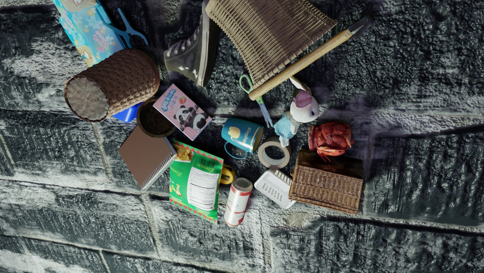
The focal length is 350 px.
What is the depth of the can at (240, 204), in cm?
111.8
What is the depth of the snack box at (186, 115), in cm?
100.5
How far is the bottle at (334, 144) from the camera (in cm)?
90.8
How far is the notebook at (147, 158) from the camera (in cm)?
111.7
